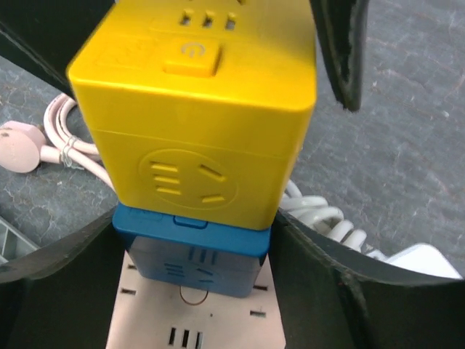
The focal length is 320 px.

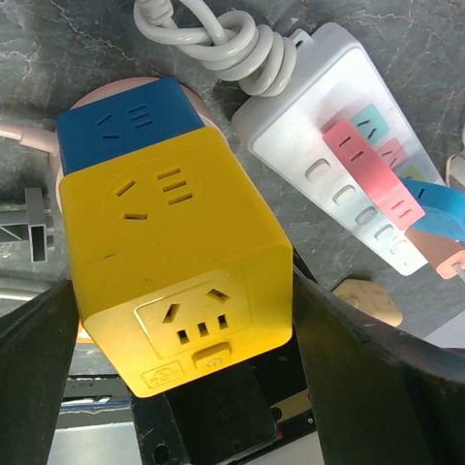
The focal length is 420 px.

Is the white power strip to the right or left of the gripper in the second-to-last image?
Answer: left
